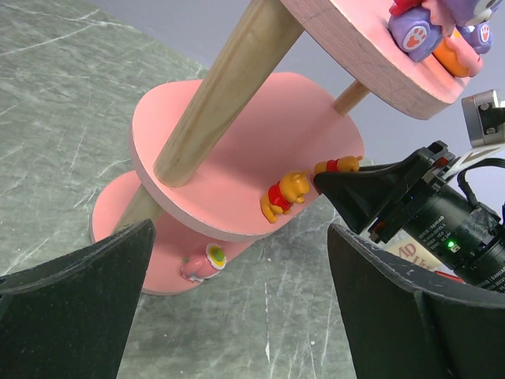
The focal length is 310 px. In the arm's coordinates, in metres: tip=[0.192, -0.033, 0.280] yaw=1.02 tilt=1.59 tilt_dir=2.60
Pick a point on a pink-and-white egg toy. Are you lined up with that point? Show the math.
Pink-and-white egg toy: at (201, 264)
Where the gripper would land if it went straight down: (102, 346)
Error right in the picture ≈ 0.065 m
Error up in the picture ≈ 0.080 m
Picture right, in the arm's axes = (cos(yaw), sin(yaw)) = (cos(1.02), sin(1.02)) = (0.523, 0.852)
Picture up, in the arm's axes = (-sin(yaw), cos(yaw)) = (-0.852, 0.523)
Move = error right * picture right + error up * picture up = 0.065 * (0.523, 0.852) + 0.080 * (-0.852, 0.523) = (-0.034, 0.097) m
New position = tip + move = (0.192, -0.033) + (-0.034, 0.097) = (0.158, 0.064) m
Length of the move = sqrt((-0.034)^2 + 0.097^2) = 0.103 m
Lined up (within 0.02 m)? 0.103 >= 0.02, so no
